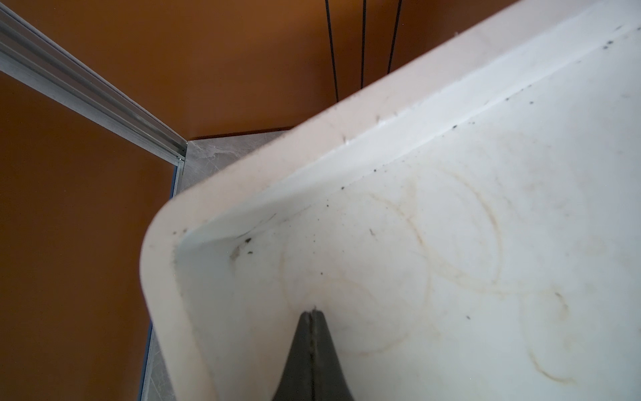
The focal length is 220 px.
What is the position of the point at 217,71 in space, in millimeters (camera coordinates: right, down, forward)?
(-134, -162, 307)

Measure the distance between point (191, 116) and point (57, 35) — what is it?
16.6cm

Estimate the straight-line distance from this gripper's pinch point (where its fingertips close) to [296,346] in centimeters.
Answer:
2.3

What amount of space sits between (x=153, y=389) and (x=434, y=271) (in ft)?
1.48

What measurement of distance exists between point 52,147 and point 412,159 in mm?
420

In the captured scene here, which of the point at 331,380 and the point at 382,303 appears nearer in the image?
the point at 331,380

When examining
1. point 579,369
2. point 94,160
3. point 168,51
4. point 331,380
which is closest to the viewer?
point 331,380

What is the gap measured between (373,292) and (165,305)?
0.08 m

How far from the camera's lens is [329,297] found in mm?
103

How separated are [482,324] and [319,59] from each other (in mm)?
299

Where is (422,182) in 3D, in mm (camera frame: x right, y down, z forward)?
(49, -6, 103)

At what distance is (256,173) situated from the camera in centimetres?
8.5

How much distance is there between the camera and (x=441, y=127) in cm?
9.9

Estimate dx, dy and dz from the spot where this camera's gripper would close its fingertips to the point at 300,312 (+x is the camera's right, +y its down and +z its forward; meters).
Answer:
(-0.007, -0.001, 0.009)

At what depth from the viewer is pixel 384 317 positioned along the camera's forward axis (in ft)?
0.32

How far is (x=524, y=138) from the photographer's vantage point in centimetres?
9.8

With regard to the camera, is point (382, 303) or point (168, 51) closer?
point (382, 303)

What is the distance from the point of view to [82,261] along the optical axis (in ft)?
0.99

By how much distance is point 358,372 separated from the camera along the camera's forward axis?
99 millimetres

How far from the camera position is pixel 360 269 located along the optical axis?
10.2 centimetres

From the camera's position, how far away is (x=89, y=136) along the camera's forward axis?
32.7 centimetres

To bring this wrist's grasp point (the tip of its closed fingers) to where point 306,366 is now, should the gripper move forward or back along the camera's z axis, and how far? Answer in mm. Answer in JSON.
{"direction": "back", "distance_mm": 29}

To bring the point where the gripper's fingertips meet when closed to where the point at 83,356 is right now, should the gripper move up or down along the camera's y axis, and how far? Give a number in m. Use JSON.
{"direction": "down", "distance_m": 0.143}

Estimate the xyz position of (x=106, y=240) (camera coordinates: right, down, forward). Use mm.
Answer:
(-315, 60, 337)

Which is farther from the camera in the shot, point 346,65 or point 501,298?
point 346,65

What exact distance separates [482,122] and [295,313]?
0.12 metres

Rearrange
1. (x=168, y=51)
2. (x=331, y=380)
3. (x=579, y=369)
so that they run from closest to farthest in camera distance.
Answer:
(x=331, y=380) → (x=579, y=369) → (x=168, y=51)
